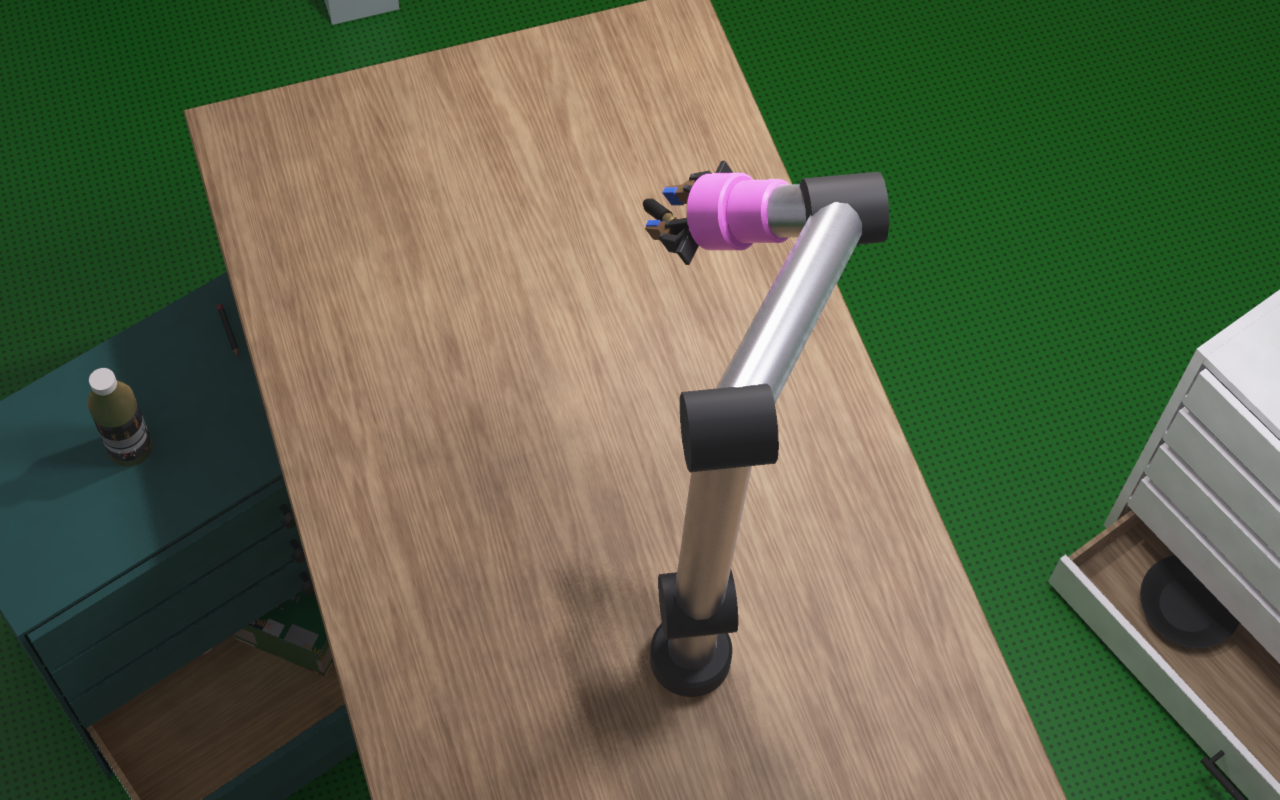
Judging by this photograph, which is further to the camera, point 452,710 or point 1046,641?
point 1046,641

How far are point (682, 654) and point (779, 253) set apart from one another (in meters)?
0.568

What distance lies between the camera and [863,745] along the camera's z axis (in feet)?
6.895

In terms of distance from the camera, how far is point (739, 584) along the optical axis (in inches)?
86.17

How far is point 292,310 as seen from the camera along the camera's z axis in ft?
7.695

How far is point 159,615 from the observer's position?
2537 millimetres

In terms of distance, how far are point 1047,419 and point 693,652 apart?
1.275 m

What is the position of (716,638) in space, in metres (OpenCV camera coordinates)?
(0.079, 0.247, 2.061)

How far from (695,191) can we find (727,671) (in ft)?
1.731

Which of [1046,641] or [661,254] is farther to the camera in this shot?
[1046,641]

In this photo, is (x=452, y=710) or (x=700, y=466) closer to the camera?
(x=700, y=466)

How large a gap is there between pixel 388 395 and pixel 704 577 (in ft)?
1.875

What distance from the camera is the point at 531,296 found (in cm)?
236.4

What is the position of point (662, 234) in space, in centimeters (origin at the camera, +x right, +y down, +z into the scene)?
(2.2, -16.3, 195.7)

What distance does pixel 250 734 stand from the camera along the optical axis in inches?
108.34

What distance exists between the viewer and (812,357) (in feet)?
7.658

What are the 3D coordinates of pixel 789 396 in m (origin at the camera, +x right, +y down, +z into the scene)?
(0.173, -0.004, 2.307)

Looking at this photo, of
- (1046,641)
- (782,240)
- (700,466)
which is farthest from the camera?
(1046,641)

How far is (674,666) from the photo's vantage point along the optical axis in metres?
2.102

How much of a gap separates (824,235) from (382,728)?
0.726 m

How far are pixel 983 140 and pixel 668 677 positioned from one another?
1.626 metres

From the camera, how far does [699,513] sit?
5.751ft

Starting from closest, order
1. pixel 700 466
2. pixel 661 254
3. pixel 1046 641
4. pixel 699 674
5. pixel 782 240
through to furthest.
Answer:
pixel 700 466 < pixel 782 240 < pixel 699 674 < pixel 661 254 < pixel 1046 641
